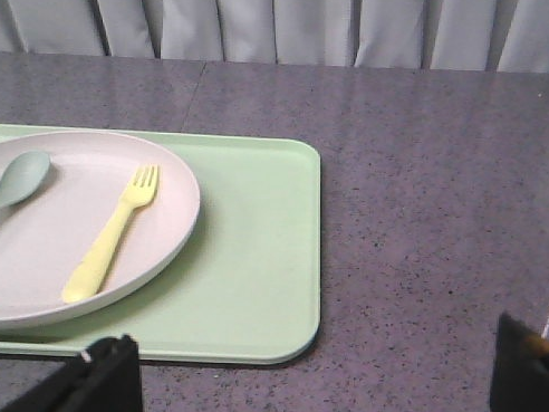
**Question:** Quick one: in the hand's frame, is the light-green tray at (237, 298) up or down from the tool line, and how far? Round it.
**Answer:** Down: 4 inches

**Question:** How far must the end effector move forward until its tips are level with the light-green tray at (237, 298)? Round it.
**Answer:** 9 inches

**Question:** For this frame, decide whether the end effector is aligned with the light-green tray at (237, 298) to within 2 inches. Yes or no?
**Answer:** No

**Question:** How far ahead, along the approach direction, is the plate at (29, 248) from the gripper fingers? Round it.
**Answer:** 11 inches

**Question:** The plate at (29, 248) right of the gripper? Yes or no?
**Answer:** No

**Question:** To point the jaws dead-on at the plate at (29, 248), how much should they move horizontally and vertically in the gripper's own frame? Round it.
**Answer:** Left: 8 inches / down: 4 inches

